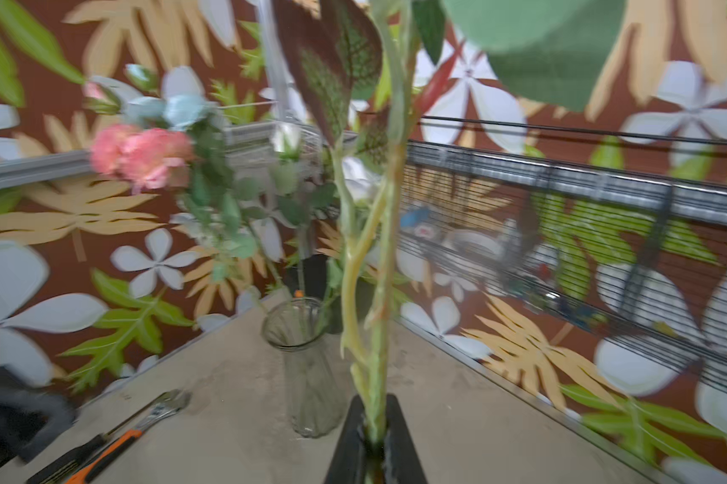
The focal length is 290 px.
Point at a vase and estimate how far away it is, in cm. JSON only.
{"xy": [315, 404], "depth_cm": 45.4}
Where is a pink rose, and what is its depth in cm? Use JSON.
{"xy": [106, 148], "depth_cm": 31.2}
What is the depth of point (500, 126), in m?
0.409
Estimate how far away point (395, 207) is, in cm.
7.3
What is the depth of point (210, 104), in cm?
38.8
